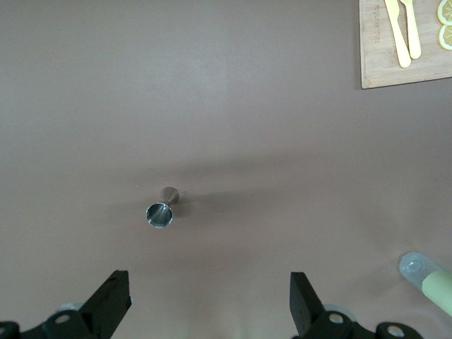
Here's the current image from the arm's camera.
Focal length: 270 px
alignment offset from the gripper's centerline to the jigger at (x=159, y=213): left by 11.9 centimeters; down by 4.4 centimeters
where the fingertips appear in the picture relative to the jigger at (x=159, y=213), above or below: below
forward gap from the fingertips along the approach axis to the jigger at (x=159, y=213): 34.1 centimeters
